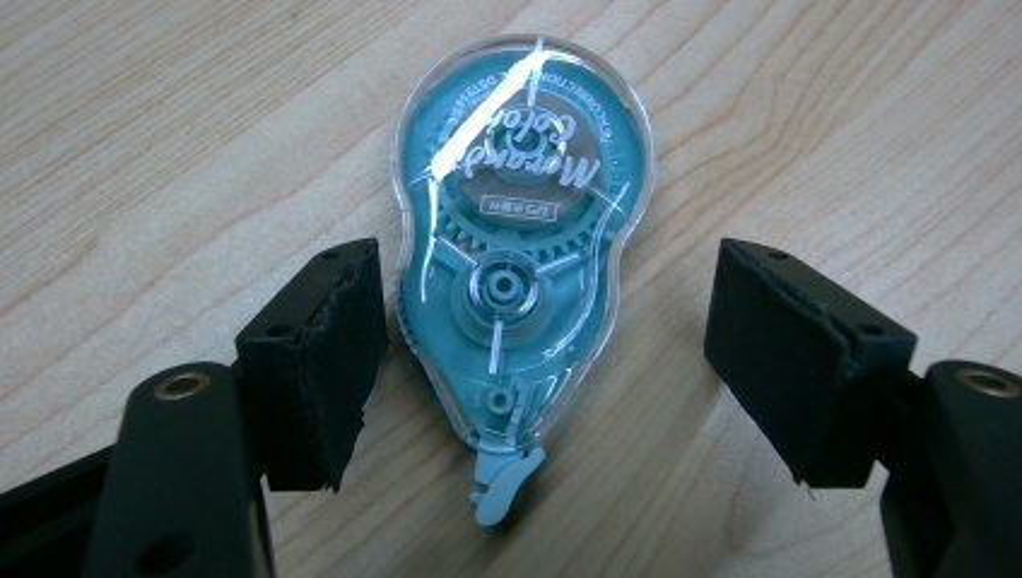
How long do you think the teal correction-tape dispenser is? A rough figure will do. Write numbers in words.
Three inches.
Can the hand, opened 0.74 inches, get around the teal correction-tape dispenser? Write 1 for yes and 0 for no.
0
